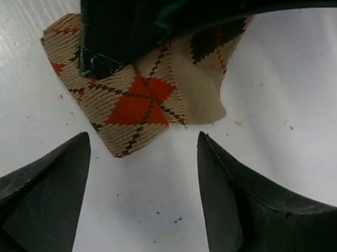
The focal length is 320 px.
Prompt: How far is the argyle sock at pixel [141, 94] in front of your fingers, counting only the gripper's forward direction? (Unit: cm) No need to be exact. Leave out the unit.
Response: 4

